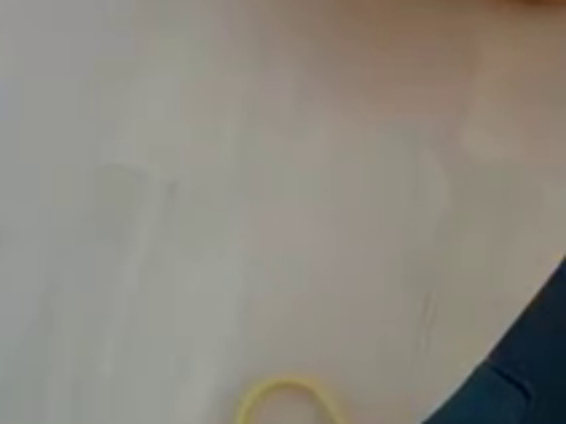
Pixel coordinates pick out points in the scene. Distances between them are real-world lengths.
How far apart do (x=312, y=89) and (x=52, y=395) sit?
102mm

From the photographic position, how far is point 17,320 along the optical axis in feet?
0.772

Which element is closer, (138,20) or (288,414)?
(288,414)

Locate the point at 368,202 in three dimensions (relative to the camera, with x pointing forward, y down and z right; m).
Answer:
(0.241, -0.003, 0.024)

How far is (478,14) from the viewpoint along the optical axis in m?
0.260

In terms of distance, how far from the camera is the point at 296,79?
10.01 inches

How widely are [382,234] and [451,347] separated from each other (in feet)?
0.117

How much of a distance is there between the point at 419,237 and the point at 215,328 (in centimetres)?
5.8

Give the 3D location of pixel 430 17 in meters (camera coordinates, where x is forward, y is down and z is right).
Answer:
(0.259, -0.059, 0.045)

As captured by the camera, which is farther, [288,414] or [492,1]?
[492,1]

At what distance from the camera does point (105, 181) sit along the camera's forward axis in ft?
0.808

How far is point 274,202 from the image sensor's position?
242 mm

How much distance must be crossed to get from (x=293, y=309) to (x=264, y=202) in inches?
1.20

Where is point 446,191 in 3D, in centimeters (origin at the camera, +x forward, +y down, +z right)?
(24.1, -0.5, 4.6)

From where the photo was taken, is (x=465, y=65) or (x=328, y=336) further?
(x=465, y=65)

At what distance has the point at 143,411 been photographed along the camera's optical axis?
0.743 feet

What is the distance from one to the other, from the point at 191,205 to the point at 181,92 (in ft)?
0.110

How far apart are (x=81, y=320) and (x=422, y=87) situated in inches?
4.32

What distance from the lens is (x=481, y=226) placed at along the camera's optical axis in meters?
0.238

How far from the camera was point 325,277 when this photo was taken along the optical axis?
0.235 metres

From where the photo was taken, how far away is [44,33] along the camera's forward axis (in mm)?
261
